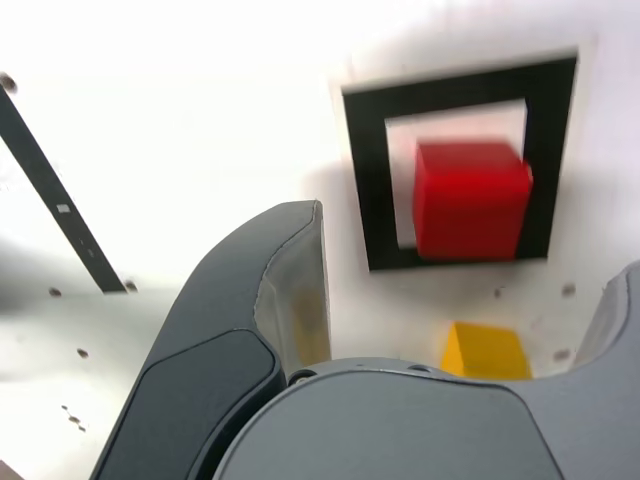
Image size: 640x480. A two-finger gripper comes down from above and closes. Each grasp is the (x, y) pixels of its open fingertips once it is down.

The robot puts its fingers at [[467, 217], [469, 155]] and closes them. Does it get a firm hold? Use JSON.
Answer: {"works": false, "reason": "too_narrow"}

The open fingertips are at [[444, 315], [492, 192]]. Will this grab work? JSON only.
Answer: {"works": false, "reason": "finger_hits_object"}

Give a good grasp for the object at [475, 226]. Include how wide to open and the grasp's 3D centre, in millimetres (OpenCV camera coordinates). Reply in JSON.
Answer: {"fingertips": [[376, 169], [547, 193]], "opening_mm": 79, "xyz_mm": [67, -27, 181]}

